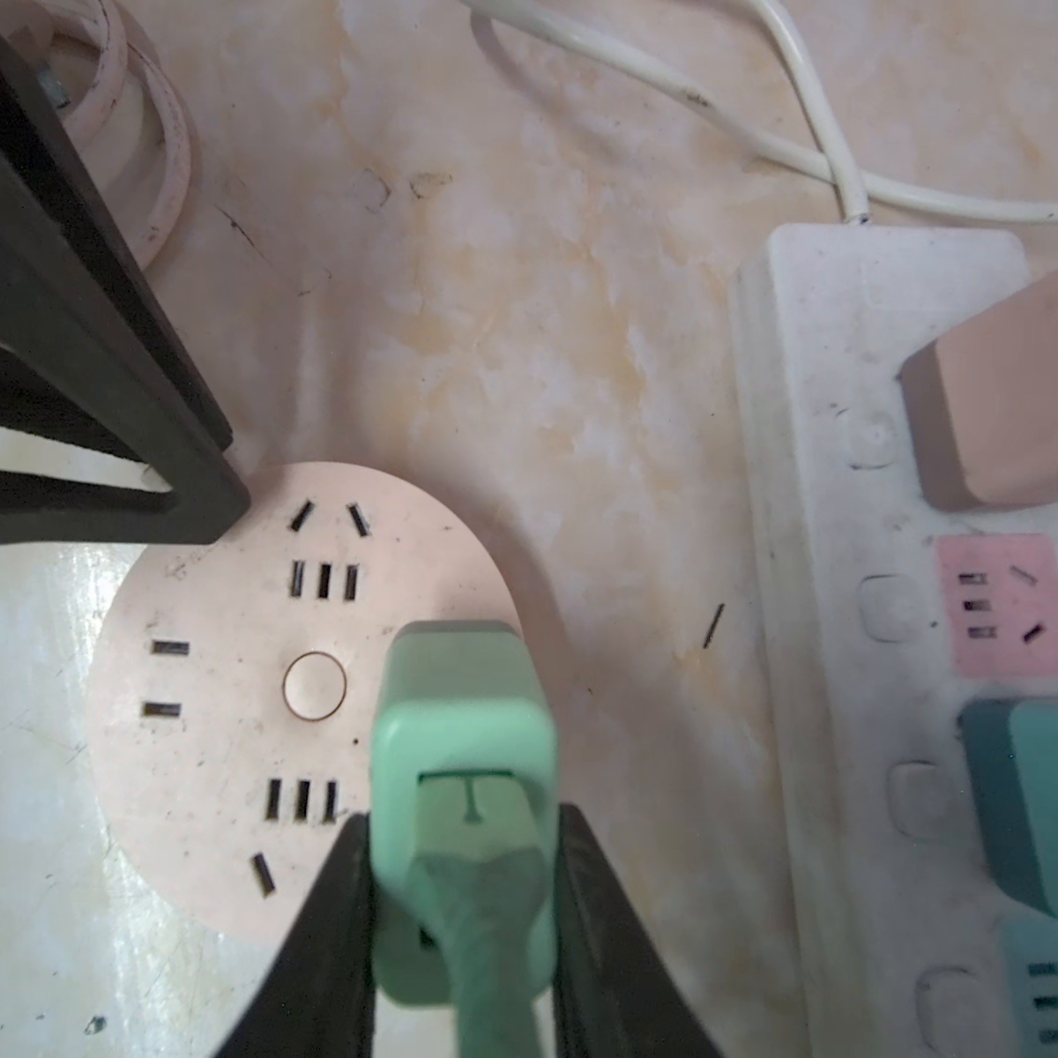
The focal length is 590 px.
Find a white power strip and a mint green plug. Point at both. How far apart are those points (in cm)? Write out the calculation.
White power strip: at (925, 611), depth ≈ 15.0 cm
Mint green plug: at (461, 718), depth ≈ 8.0 cm
Gap across the image ≈ 11.8 cm
Depth gap = 15.0 − 8.0 = 7.0 cm
Total distance = √(gap across the image² + depth gap²) = √(11.8² + 7.0²) = 13.7 cm
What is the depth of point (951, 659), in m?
0.15
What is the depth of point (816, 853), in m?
0.15
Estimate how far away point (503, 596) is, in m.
0.14
